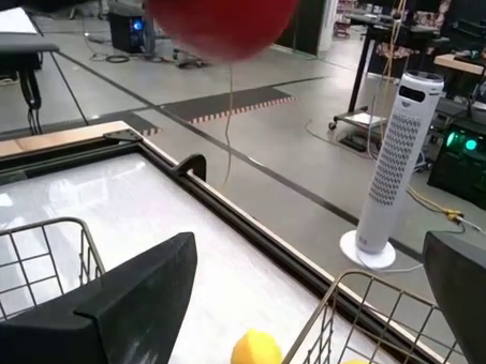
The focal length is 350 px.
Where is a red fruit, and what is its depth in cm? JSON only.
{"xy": [224, 26], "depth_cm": 14.0}
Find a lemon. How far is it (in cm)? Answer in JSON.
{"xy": [255, 357], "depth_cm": 33.5}
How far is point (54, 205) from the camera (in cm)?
56.3
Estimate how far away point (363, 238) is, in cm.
181.0
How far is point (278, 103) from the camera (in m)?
3.80
